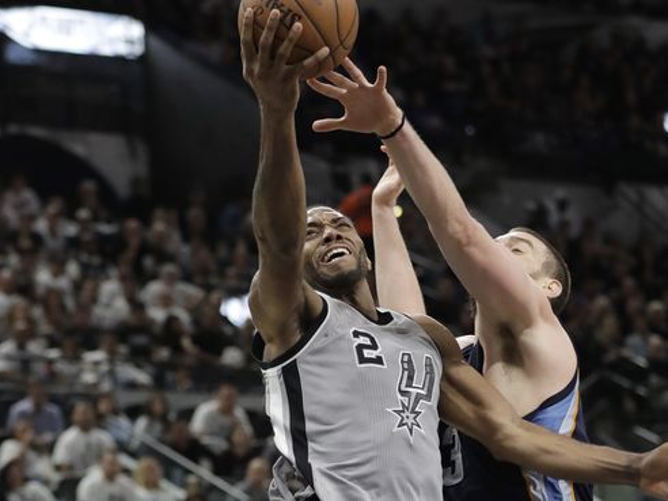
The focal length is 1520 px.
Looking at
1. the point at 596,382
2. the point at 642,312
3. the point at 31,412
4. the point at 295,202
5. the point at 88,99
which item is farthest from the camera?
the point at 88,99

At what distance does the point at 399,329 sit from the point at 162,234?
12042 millimetres

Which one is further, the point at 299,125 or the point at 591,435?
the point at 299,125

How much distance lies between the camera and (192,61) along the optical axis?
2246 cm

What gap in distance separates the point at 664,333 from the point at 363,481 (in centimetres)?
1462

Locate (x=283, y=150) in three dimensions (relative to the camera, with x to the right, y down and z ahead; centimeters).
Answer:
(-13, -26, 396)

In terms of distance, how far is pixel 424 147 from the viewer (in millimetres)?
4736

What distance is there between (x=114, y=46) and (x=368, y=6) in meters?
5.25

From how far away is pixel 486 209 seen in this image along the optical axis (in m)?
22.5

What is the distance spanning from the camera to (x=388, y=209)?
18.7 feet

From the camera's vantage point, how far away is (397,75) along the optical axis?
23176mm

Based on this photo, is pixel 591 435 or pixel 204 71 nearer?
pixel 591 435

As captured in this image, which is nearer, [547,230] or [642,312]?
[642,312]

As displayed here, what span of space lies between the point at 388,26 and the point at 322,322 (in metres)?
20.6

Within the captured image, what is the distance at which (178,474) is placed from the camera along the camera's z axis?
38.4ft

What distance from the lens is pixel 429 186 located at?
4747 mm

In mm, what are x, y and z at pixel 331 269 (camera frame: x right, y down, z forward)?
(-6, 58, 4621)

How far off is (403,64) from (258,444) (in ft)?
37.9

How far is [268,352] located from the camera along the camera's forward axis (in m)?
4.42

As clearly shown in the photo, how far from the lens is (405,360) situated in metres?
4.53

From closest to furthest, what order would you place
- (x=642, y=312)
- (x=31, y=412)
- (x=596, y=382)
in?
(x=31, y=412), (x=596, y=382), (x=642, y=312)

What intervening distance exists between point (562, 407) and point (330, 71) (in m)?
1.51

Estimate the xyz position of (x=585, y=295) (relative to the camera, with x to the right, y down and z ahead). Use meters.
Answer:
(3.15, 0.56, 19.00)
